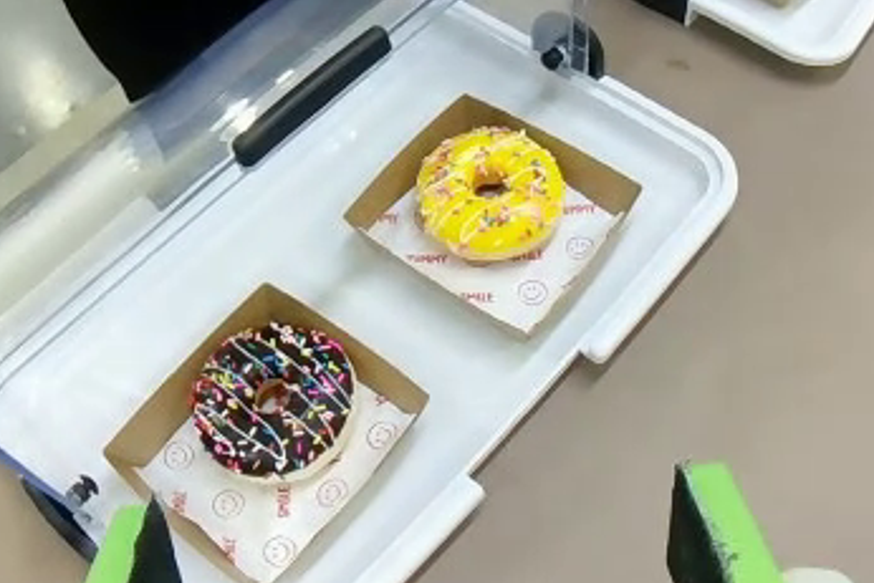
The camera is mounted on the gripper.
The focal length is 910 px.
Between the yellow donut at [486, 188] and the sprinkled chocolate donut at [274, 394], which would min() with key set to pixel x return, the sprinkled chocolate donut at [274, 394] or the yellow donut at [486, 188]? the sprinkled chocolate donut
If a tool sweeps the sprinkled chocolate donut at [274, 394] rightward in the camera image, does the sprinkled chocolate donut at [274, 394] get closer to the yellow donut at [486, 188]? yes
